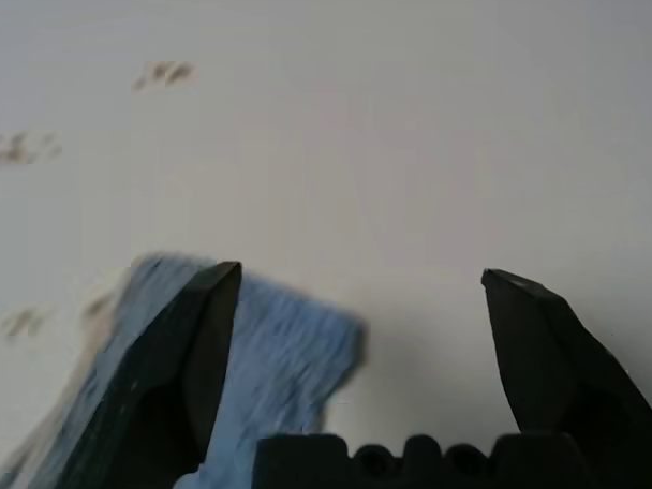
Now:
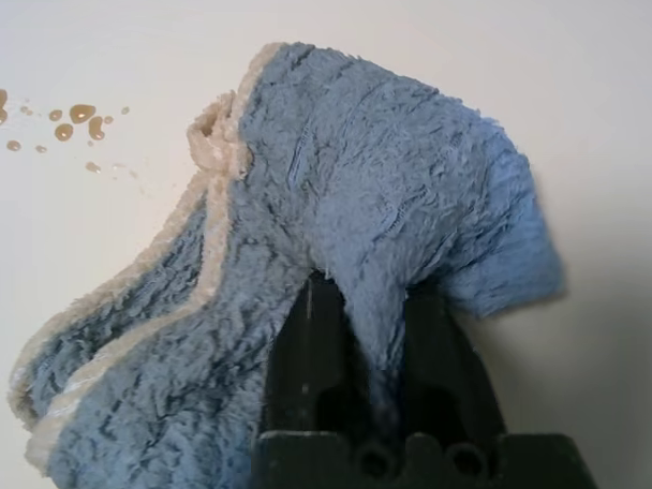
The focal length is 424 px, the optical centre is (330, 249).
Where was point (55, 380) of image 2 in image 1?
out of view
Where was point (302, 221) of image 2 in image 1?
hidden
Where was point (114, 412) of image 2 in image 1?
out of view
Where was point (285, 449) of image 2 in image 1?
on the gripper
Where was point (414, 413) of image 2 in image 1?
on the gripper
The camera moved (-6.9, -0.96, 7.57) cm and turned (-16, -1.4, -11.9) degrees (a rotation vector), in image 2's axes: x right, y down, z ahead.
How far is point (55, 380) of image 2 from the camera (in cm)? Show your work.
In image 1: out of view, so can't triangulate
Depth ≈ 10.4 cm
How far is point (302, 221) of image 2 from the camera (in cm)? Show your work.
In image 1: hidden, so can't triangulate
Depth ≈ 10.8 cm
